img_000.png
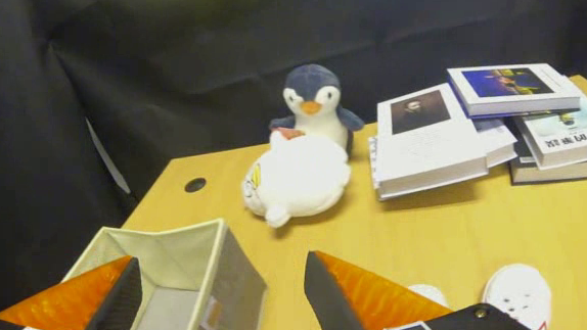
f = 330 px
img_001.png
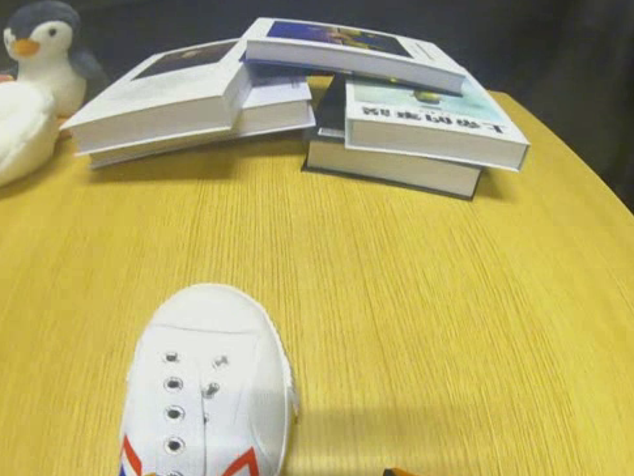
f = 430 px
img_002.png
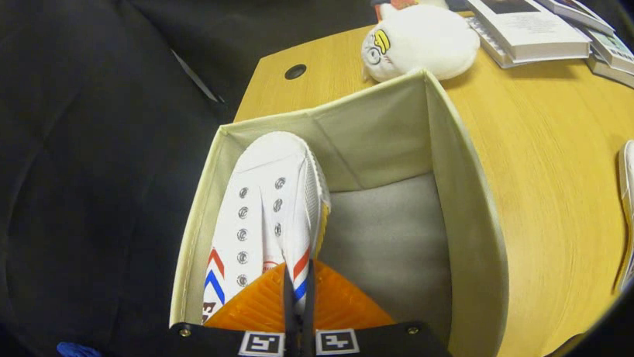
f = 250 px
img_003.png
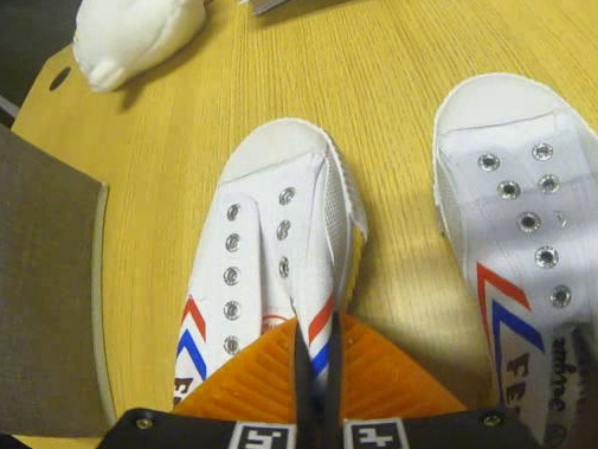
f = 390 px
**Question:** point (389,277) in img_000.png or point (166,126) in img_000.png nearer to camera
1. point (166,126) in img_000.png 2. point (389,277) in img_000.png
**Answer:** 2.

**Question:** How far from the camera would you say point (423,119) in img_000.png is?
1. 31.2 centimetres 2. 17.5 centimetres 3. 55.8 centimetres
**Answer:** 3.

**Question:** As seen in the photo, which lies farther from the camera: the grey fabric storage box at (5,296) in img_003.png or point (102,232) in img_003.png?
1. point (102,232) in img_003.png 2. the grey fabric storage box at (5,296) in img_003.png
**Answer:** 1.

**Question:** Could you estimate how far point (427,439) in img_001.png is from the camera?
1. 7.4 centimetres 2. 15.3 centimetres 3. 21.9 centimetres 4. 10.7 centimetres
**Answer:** 3.

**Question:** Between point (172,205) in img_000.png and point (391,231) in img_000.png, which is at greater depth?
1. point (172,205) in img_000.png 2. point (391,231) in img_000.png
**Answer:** 1.

